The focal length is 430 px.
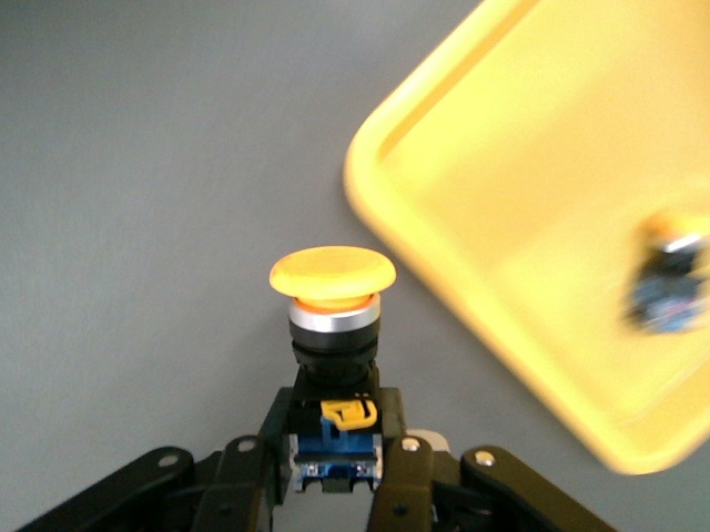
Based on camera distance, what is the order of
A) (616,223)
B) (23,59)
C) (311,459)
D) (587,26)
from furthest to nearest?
(616,223) → (587,26) → (23,59) → (311,459)

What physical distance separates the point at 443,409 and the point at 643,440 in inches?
6.26

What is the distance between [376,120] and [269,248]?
105mm

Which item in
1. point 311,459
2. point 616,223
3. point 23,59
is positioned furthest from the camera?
point 616,223

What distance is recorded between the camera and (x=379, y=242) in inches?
11.17

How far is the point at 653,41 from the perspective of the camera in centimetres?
27.2

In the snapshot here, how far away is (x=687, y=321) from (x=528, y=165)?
0.17m

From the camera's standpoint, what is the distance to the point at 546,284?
0.999 ft

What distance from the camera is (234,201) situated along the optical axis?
0.27 metres

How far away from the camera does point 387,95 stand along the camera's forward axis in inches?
10.27

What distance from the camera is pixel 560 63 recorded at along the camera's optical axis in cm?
26.8

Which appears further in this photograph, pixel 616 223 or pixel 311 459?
pixel 616 223

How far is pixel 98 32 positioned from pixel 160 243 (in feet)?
0.40

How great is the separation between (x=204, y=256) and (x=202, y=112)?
0.286ft

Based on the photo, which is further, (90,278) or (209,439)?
(209,439)

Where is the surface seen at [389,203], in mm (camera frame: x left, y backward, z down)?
(-18, -249, -37)

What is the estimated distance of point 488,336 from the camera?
0.917 ft

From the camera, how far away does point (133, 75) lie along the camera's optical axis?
24.1 centimetres

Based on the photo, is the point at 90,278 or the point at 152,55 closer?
the point at 152,55

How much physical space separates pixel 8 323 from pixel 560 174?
1.209ft

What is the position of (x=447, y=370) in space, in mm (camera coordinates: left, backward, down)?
(-66, -314, 76)

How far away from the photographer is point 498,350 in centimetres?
28.5

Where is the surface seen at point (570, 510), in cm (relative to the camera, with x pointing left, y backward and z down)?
(-4.5, -9.0, 5.1)
